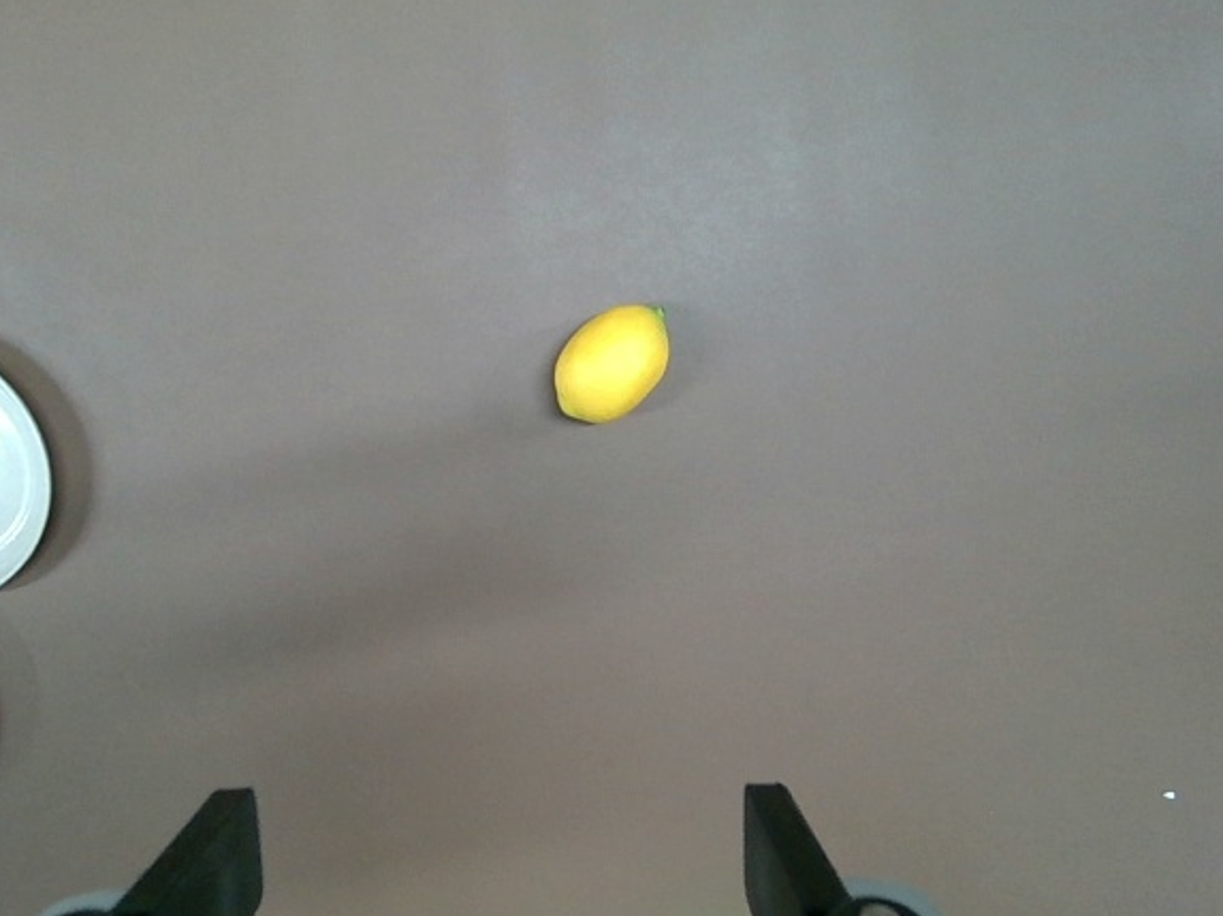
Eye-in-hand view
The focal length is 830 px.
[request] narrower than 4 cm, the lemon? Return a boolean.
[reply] False
